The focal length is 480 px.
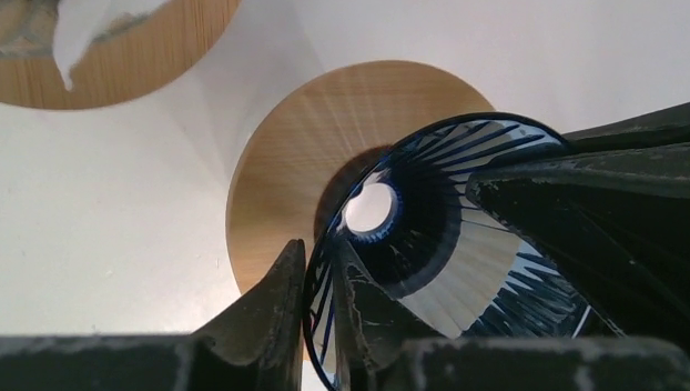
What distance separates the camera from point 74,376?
0.031m

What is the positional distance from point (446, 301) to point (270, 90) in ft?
0.583

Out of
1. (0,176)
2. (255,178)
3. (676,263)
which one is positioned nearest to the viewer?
(676,263)

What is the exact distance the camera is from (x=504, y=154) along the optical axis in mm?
151

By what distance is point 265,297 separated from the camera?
3.79 inches

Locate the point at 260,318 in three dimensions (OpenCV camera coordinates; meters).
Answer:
(-0.015, 0.022, 0.085)

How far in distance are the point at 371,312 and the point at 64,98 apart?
0.112 m

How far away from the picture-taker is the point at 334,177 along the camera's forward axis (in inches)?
6.68

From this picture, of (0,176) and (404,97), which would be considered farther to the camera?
(0,176)

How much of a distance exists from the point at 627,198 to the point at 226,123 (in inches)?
9.02

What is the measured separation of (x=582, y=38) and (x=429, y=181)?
0.887ft

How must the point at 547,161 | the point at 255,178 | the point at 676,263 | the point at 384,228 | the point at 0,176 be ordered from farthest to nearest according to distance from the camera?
the point at 0,176
the point at 384,228
the point at 255,178
the point at 547,161
the point at 676,263

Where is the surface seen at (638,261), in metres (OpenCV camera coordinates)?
(0.072, 0.016, 0.119)

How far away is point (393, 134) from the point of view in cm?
17.2

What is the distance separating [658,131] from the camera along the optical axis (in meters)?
0.117

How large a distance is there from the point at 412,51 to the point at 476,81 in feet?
0.182

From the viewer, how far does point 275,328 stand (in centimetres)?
8.1

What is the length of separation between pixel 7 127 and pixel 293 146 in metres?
0.189

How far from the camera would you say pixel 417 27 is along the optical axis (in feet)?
1.056

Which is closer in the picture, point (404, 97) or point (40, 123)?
point (404, 97)

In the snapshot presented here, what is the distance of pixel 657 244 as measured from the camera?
116 mm

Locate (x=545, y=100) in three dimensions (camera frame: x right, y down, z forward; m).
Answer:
(0.152, -0.072, 0.368)

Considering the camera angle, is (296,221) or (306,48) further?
(306,48)
